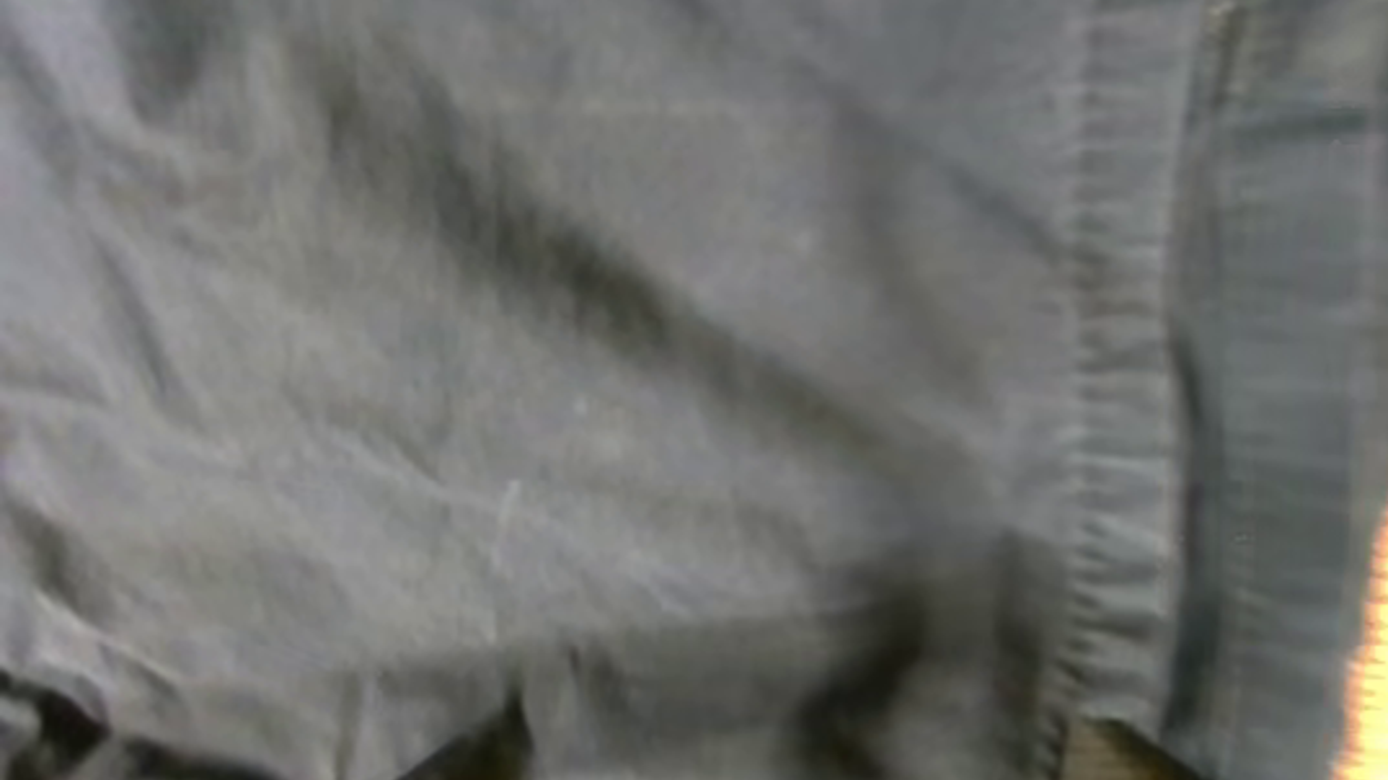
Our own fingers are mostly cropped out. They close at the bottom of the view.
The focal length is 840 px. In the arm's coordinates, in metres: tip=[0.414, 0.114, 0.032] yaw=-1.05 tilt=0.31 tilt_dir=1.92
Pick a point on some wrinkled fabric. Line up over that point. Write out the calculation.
Wrinkled fabric: pixel (732, 362)
Where the gripper would land: (894, 586)
Error right in the picture: about -0.026 m
Error up in the picture: about 0.033 m
Picture right, in the arm's axes = (cos(yaw), sin(yaw)) = (cos(-1.05), sin(-1.05)) = (0.498, -0.867)
Picture up, in the arm's axes = (-sin(yaw), cos(yaw)) = (0.867, 0.498)
Move = error right * picture right + error up * picture up = -0.026 * (0.498, -0.867) + 0.033 * (0.867, 0.498) = (0.016, 0.039) m
New position = tip + move = (0.414, 0.114) + (0.016, 0.039) = (0.430, 0.153) m
Distance to move = sqrt(0.016^2 + 0.039^2) = 0.042 m
Already lined up (within 0.02 m)? 0.042 >= 0.02, so no
